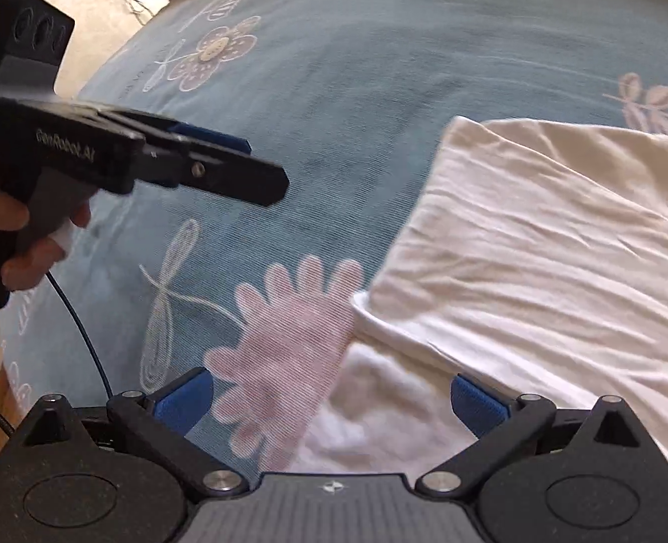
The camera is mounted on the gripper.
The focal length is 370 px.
(1) Judging from the image, how far is pixel (414,79) from pixel (193,38) in cm? Tell me briefly.
Solution: Approximately 47.0cm.
(2) Looking at this photo, what's the depth of pixel (414,79) in cm? Tell me briefly.
Solution: Its depth is about 26.9cm.
(3) Which lies at a shorter distance from the camera: pixel (254,305) or pixel (193,38)? Tell me briefly.
Solution: Pixel (254,305) is closer.
(4) Tell me if pixel (568,255) is beyond 11cm from the camera.
Solution: yes
(5) If I'm looking through this camera, how far away is pixel (246,449) in cm? Tell me briefly.
Solution: The depth is 19.5cm.
